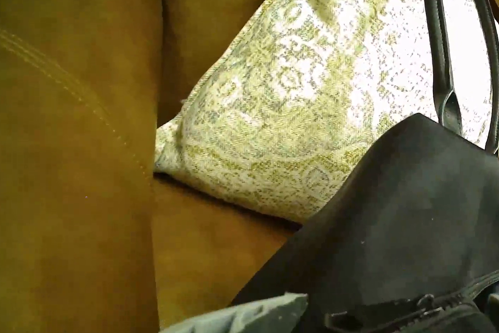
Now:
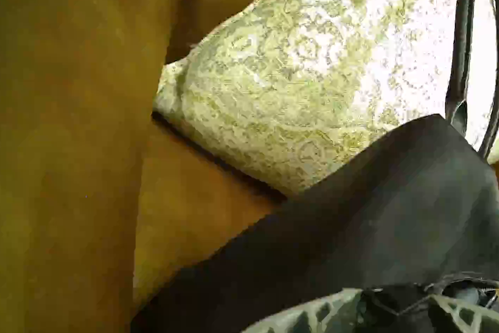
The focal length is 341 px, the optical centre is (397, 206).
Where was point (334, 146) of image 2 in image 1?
[339, 167]
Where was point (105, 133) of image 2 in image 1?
[101, 209]
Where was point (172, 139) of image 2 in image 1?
[183, 195]
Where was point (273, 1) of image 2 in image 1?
[248, 39]
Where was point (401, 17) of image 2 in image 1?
[375, 24]
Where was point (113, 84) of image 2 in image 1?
[100, 160]
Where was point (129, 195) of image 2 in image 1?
[139, 263]
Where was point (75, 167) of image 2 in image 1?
[75, 250]
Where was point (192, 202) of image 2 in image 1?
[214, 252]
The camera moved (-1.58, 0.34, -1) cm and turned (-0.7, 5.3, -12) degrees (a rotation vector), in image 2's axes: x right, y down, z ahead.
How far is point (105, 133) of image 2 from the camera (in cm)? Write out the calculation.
Same point in image 1: (101, 209)
Lens distortion: too large to triangulate
Depth by eye ≈ 14.9 cm
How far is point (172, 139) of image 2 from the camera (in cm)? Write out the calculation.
Same point in image 1: (183, 195)
Lens distortion: too large to triangulate
Depth by eye ≈ 33.4 cm
